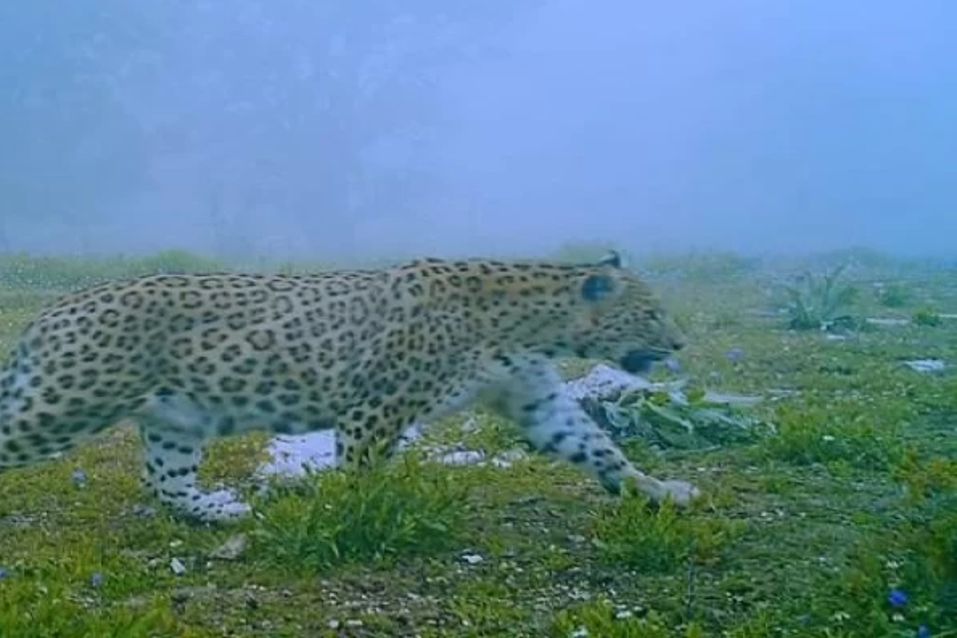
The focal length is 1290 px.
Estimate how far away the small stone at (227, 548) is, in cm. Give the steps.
Opposite edges: (216, 559), (246, 534)
Physical size ≈ 12.8 cm
Size in pixels = sqrt((246 - 216)^2 + (559 - 534)^2) = 39 px
Distance from the camera = focal length * physical size / size in pixels = 1290 * 12.8 / 39 = 423.4 cm
